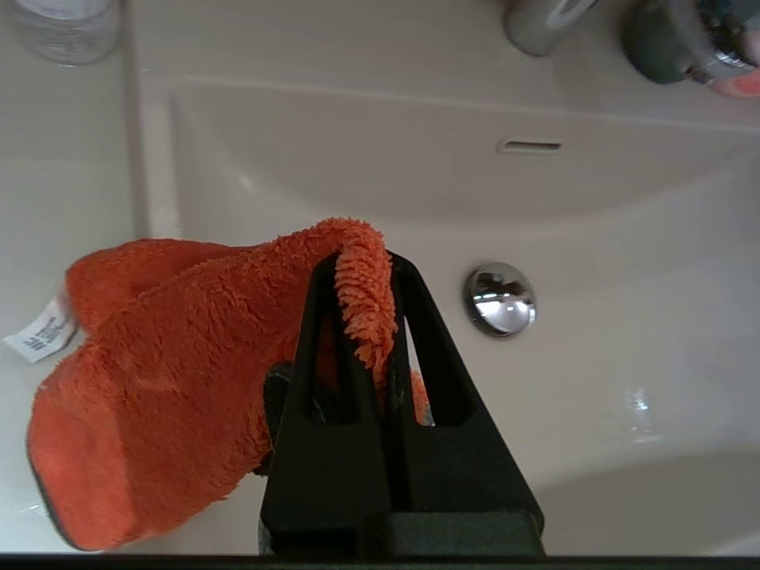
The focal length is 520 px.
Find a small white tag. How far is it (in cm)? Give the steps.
Position in the image: (41, 339)
Endpoints: (35, 319), (60, 349)
Span in the image = √((60 - 35)² + (349 - 319)²) = 39 px
True span ≈ 2.1 cm
Depth = focal length · true span / span in the image = 520 · 2.1 / 39 = 28.0 cm
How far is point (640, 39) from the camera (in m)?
0.435
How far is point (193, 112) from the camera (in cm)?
31.6
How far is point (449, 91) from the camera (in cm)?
36.5
